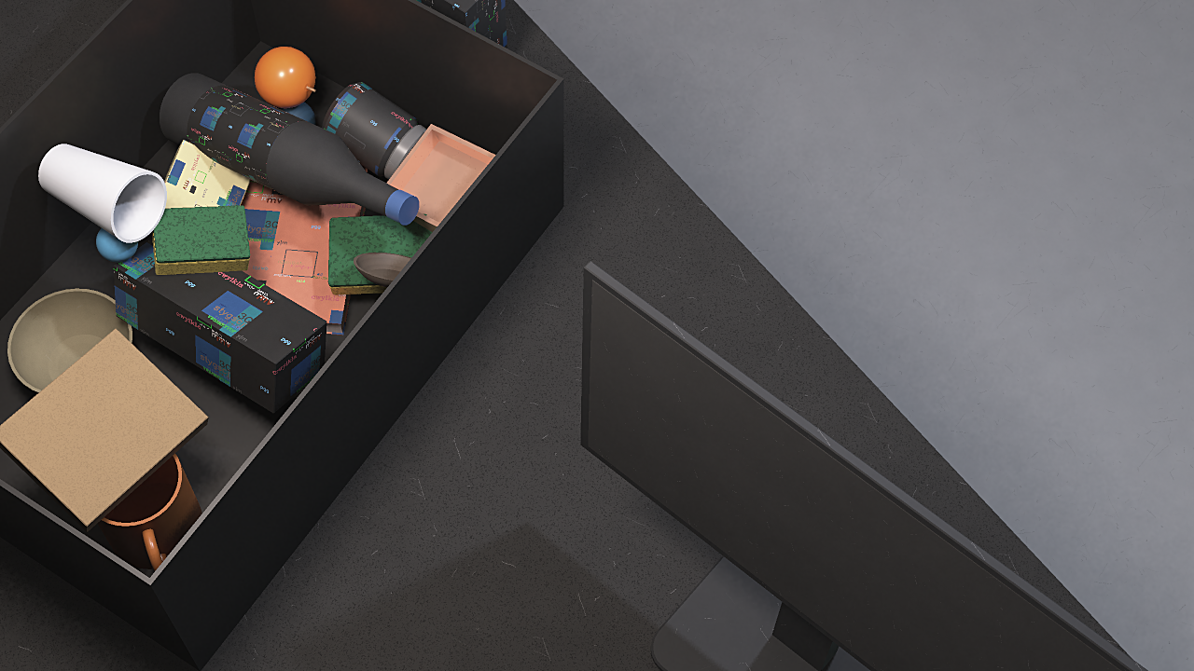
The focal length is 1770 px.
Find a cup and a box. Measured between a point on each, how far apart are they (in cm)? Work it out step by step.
Cup: at (105, 190), depth ≈ 160.5 cm
Box: at (224, 326), depth ≈ 163.7 cm
Difference across the image ≈ 15.9 cm
Depth difference = 163.7 − 160.5 = 3.2 cm
Total distance = √(difference across the image² + depth difference²) = √(15.9² + 3.2²) = 16.2 cm
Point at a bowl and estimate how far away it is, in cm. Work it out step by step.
Pixel: (60, 334)
Opposite edges: (9, 361), (115, 306)
Span in the image = √((115 − 9)² + (361 − 306)²) = 119 px
Physical span ≈ 11.2 cm
Distance = focal length × physical span ÷ span in the image = 1770 × 11.2 ÷ 119 = 166.6 cm
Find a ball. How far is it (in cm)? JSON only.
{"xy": [114, 247], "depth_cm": 165.3}
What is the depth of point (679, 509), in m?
1.53
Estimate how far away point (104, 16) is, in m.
1.96
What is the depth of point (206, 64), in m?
1.87
